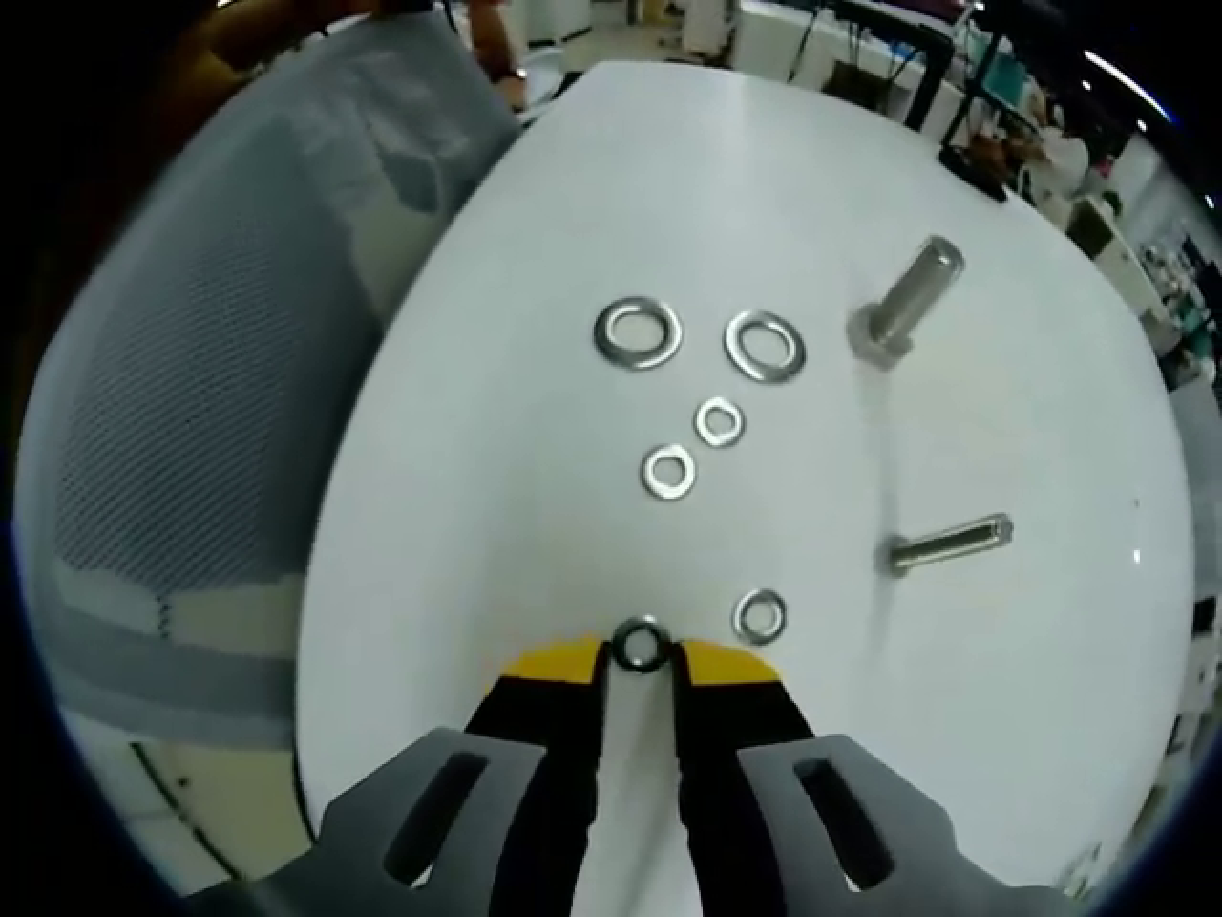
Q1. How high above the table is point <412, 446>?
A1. Its height is 0.0 cm.

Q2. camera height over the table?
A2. The camera is at 13.4 cm.

